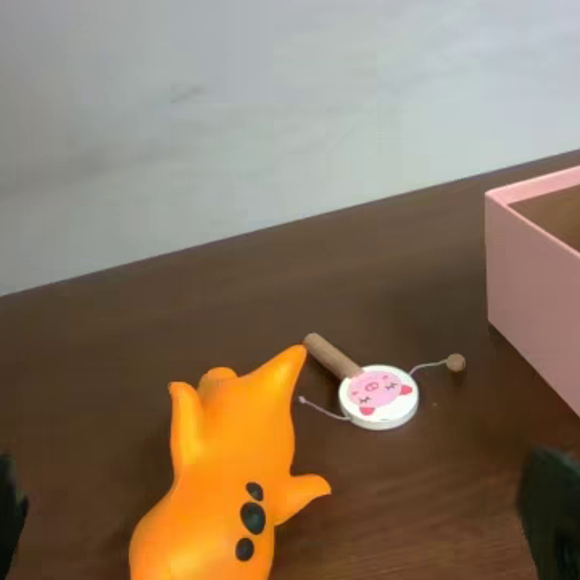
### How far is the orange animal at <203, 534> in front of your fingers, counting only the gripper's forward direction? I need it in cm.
about 8 cm

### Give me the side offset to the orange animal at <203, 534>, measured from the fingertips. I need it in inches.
left by 1 in

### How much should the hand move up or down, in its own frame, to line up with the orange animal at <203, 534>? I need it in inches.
down by 4 in

